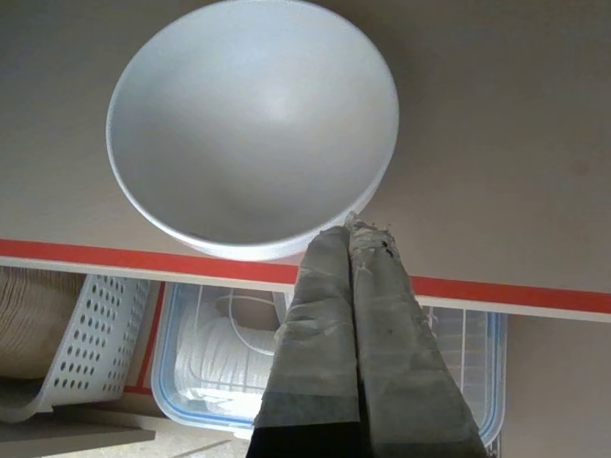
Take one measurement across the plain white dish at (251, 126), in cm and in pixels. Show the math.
Physical size ≈ 12.2 cm
Endpoints: (136, 208), (370, 42)
Size in pixels = √((370 - 136)² + (208 - 42)²) = 287 px
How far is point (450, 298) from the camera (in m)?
0.223
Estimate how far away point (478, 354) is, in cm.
41.1
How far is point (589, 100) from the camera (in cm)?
25.7
